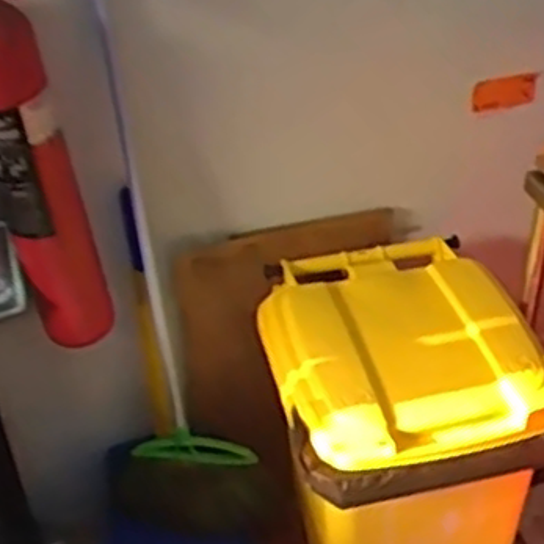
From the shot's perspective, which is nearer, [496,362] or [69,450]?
[496,362]

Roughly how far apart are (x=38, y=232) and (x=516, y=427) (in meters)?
0.691

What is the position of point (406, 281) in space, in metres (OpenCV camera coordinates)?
(0.223, 0.016, 1.631)

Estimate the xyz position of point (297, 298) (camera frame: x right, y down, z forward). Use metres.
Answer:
(0.041, 0.043, 1.589)

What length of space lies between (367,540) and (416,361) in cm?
26.6

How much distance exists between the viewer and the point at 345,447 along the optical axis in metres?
1.306

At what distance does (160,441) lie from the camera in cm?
164.3

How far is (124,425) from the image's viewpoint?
1.617m

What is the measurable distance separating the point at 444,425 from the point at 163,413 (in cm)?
51.5

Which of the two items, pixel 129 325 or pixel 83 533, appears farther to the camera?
pixel 83 533

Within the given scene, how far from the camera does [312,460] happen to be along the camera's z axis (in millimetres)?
1294

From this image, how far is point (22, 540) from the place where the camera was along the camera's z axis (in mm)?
1578

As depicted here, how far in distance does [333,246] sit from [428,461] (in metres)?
0.457

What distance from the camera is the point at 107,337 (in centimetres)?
150.2

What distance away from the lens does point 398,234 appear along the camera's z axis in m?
1.658

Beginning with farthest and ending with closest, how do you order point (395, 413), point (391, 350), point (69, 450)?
point (69, 450) > point (391, 350) > point (395, 413)

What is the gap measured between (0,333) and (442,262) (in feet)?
2.343

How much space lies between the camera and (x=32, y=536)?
1574 millimetres

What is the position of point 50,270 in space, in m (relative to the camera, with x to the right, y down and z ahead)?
(-0.301, -0.001, 1.367)

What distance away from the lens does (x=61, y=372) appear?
149.9 centimetres

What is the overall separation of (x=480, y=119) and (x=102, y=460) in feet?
2.855

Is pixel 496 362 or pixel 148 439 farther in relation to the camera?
pixel 148 439

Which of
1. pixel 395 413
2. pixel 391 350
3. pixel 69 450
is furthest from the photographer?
pixel 69 450
